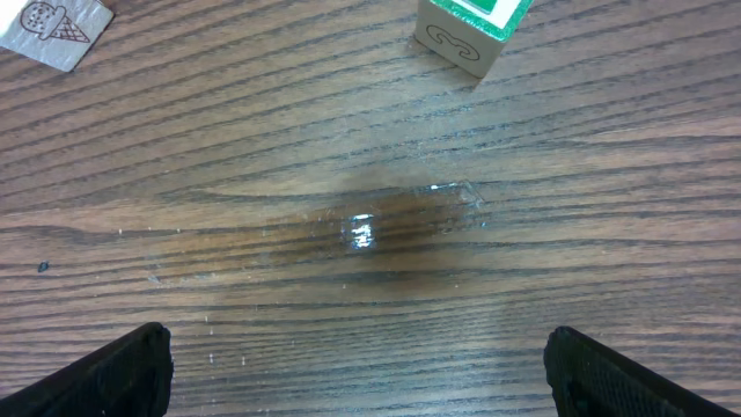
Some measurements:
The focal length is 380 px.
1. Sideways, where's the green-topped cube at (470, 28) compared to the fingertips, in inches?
right: 1.2
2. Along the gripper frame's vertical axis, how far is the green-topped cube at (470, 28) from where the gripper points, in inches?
up: 2.9
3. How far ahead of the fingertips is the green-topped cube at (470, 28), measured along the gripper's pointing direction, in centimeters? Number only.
4.8
